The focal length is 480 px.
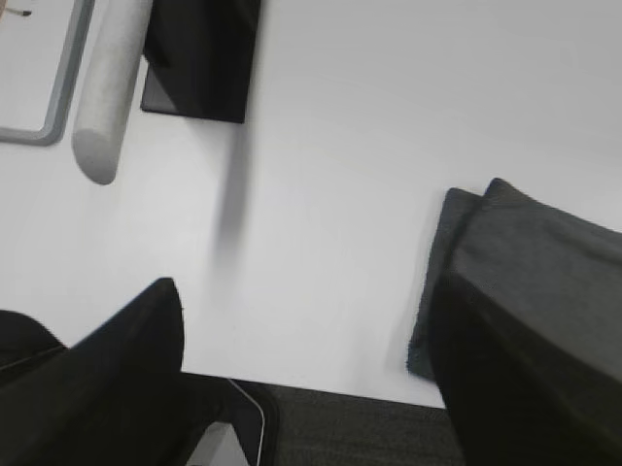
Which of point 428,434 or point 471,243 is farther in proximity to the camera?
point 428,434

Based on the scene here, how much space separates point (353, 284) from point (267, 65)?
7.23 inches

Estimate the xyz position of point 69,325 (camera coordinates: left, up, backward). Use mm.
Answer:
(168, -77, -332)

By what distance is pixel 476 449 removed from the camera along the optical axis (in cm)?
9.6

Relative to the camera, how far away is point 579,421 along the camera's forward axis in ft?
0.21

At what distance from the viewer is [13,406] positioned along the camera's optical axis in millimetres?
68

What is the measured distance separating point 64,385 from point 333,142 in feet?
1.00

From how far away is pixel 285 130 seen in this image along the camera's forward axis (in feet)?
1.20

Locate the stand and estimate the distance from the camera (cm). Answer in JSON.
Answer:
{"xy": [199, 58], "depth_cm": 33.4}

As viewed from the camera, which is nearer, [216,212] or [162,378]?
[162,378]

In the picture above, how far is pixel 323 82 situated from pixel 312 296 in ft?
0.55

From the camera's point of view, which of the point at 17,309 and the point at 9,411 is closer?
the point at 9,411

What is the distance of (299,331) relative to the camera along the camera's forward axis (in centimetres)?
33.5

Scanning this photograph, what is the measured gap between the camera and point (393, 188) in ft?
1.17

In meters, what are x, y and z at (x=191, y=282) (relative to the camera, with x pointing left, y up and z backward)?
(0.086, -0.049, -0.340)

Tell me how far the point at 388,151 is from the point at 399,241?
0.07 meters

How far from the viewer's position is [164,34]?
0.27 meters

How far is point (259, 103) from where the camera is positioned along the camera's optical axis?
0.37 metres

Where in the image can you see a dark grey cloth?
(437,282)
